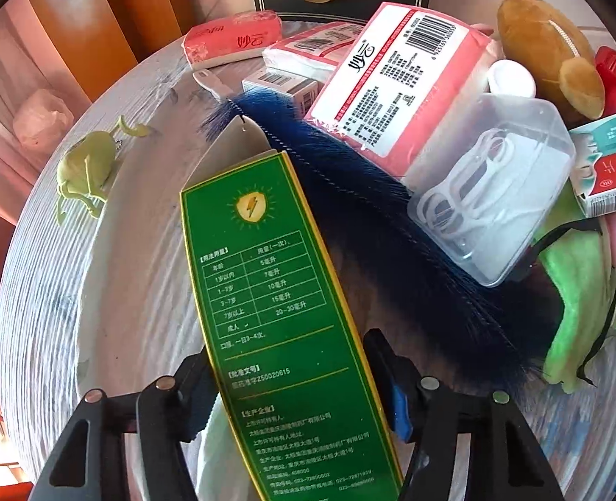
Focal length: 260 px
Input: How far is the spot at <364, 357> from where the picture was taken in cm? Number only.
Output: 8.3
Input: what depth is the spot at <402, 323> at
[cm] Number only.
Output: 13.0
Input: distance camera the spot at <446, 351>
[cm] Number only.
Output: 12.1
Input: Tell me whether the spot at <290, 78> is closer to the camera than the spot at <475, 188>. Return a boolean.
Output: False
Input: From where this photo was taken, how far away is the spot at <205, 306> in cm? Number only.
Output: 9.5
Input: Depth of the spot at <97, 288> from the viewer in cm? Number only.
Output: 13.7
